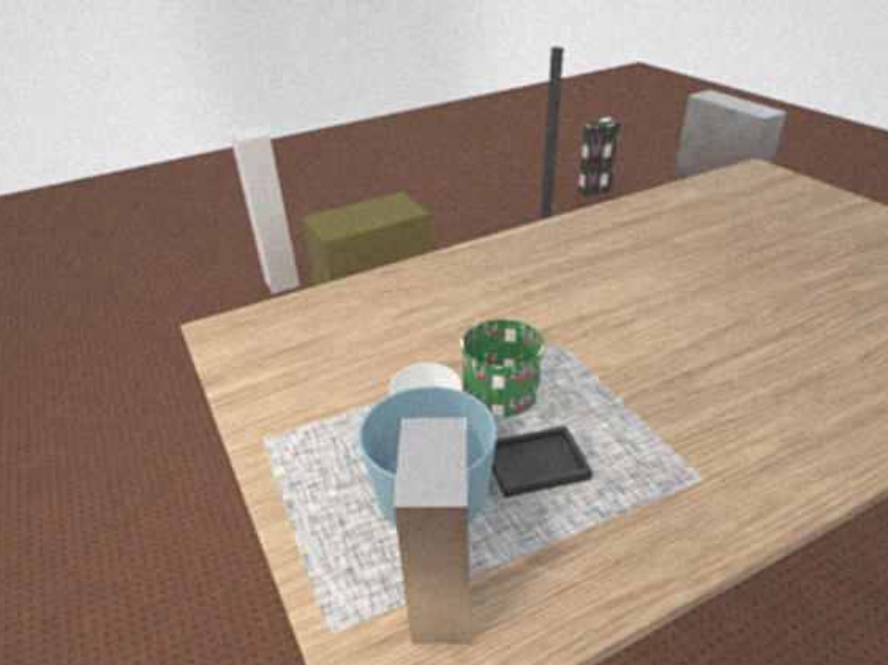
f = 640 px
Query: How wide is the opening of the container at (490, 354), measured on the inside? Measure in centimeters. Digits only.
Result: 12
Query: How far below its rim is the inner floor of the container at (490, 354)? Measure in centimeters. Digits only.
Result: 10
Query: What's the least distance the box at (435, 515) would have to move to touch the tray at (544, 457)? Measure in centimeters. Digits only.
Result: 11
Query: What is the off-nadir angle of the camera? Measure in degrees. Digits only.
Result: 55
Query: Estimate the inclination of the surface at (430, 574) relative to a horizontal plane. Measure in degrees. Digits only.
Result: 90
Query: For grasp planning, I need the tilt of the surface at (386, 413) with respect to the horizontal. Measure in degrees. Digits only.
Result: 85
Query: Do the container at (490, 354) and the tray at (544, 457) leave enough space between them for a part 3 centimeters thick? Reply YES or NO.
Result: YES.
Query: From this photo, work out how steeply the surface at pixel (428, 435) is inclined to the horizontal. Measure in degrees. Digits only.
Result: 0
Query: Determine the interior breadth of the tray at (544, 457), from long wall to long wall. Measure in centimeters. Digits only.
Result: 8
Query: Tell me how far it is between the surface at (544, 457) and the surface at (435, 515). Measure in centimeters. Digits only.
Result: 38
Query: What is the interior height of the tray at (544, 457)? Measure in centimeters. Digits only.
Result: 1
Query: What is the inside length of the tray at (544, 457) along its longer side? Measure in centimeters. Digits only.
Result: 11
